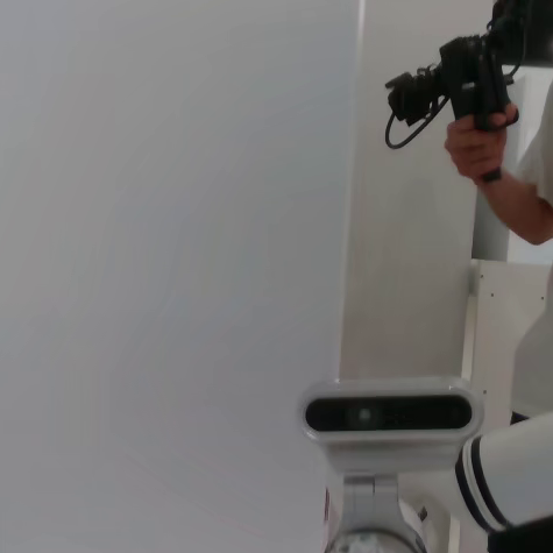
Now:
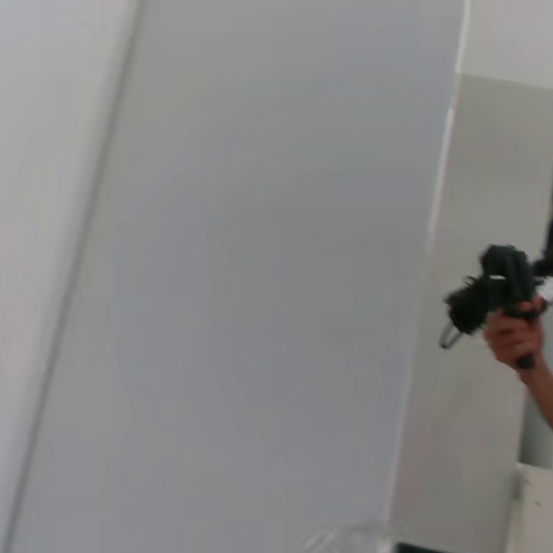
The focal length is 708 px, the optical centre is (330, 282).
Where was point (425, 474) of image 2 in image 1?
[381, 282]
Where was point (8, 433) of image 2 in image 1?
out of view
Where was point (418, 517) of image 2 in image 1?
[378, 323]
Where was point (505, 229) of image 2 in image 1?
[443, 13]
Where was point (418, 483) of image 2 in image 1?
[375, 292]
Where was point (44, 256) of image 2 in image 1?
out of view
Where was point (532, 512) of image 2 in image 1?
[487, 304]
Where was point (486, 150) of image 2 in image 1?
out of view
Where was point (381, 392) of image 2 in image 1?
[314, 211]
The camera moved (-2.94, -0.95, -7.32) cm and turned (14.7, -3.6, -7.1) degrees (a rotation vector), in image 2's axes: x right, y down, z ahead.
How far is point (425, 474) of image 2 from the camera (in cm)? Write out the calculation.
Match in image 1: (381, 282)
Lens distortion: small
Corrected for the turn = (381, 282) rotated by (-14.7, 3.6, 7.1) degrees = (417, 478)
Shift in x = 417 − 425 = -8 px, too small to triangulate
Depth ≈ 176.7 cm
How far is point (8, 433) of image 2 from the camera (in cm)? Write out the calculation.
Match in image 1: out of view, so can't triangulate
Depth ≈ 72.4 cm
